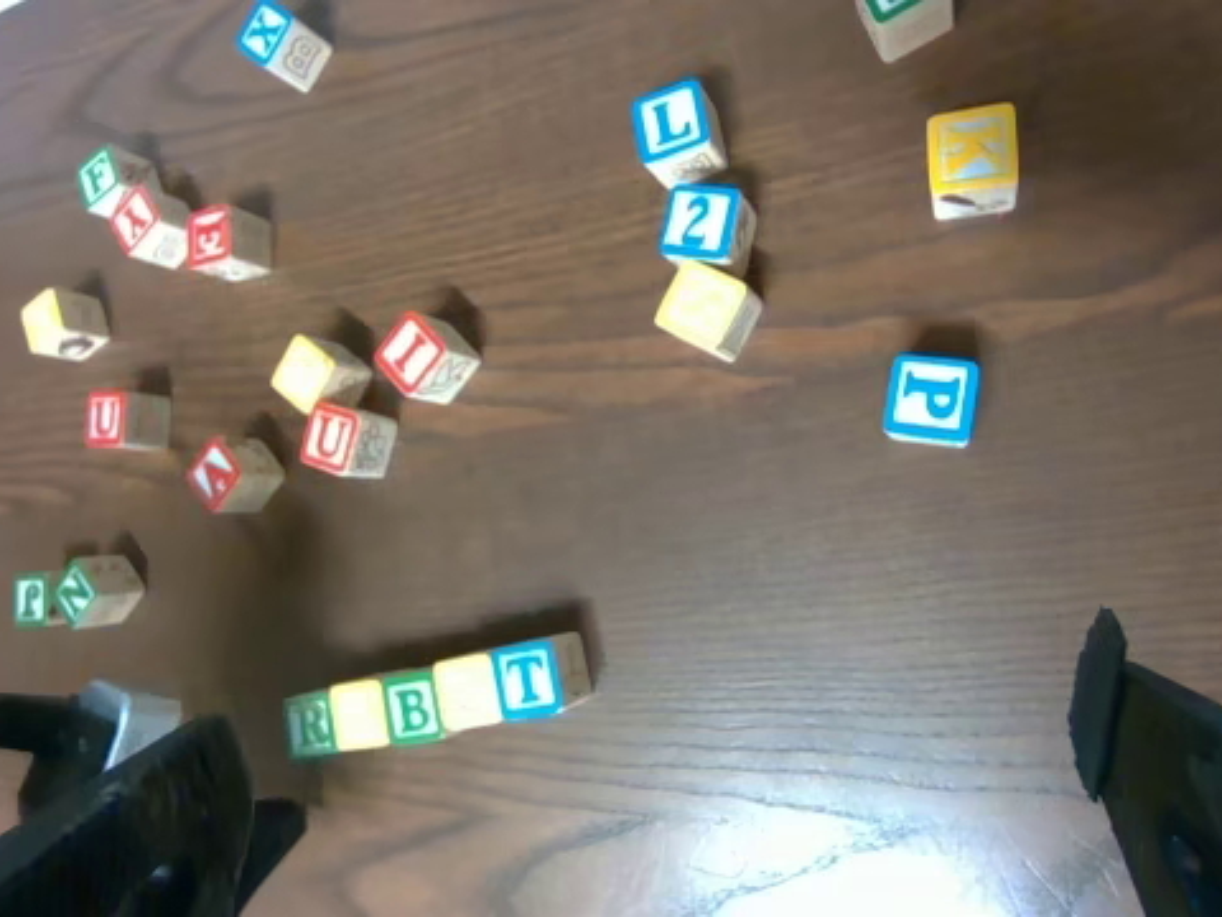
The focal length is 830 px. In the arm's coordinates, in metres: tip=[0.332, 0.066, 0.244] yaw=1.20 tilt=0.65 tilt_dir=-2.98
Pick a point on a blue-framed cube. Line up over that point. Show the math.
Blue-framed cube: at (930, 416)
Where the gripper would land: (874, 617)
Offset right in the picture ≈ 0.025 m
Offset up in the picture ≈ 0.074 m
Picture right, in the arm's axes = (cos(yaw), sin(yaw)) = (cos(1.20), sin(1.20)) = (0.362, 0.932)
Picture up, in the arm's axes = (-sin(yaw), cos(yaw)) = (-0.932, 0.362)
Move = offset right · picture right + offset up · picture up = 0.025 · (0.362, 0.932) + 0.074 · (-0.932, 0.362) = (-0.060, 0.050) m
Goal = tip + move = (0.332, 0.066) + (-0.060, 0.050) = (0.272, 0.116) m
Length of the move = √((-0.060)² + 0.050²) = 0.078 m
Lined up before the move (within 0.02 m)? 0.078 ≥ 0.02, so no
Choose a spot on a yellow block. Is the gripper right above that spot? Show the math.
Yellow block: at (464, 676)
Where the gripper would land: (874, 617)
Offset right in the picture ≈ -0.172 m
Offset up in the picture ≈ -0.030 m
Picture right, in the arm's axes = (cos(yaw), sin(yaw)) = (cos(1.20), sin(1.20)) = (0.362, 0.932)
Picture up, in the arm's axes = (-sin(yaw), cos(yaw)) = (-0.932, 0.362)
Move = offset right · picture right + offset up · picture up = -0.172 · (0.362, 0.932) + (-0.030) · (-0.932, 0.362) = (-0.034, -0.171) m
Goal = tip + move = (0.332, 0.066) + (-0.034, -0.171) = (0.298, -0.105) m
Length of the move = √((-0.034)² + (-0.171)²) = 0.174 m
Lined up (within 0.02 m)? 0.174 ≥ 0.02, so no
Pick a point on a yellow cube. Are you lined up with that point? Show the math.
Yellow cube: at (968, 136)
Where the gripper would land: (874, 617)
Offset right in the picture ≈ 0.041 m
Offset up in the picture ≈ 0.175 m
Picture right, in the arm's axes = (cos(yaw), sin(yaw)) = (cos(1.20), sin(1.20)) = (0.362, 0.932)
Picture up, in the arm's axes = (-sin(yaw), cos(yaw)) = (-0.932, 0.362)
Move = offset right · picture right + offset up · picture up = 0.041 · (0.362, 0.932) + 0.175 · (-0.932, 0.362) = (-0.148, 0.102) m
Goal = tip + move = (0.332, 0.066) + (-0.148, 0.102) = (0.184, 0.168) m
Length of the move = √((-0.148)² + 0.102²) = 0.180 m
Lined up (within 0.02 m)? 0.180 ≥ 0.02, so no
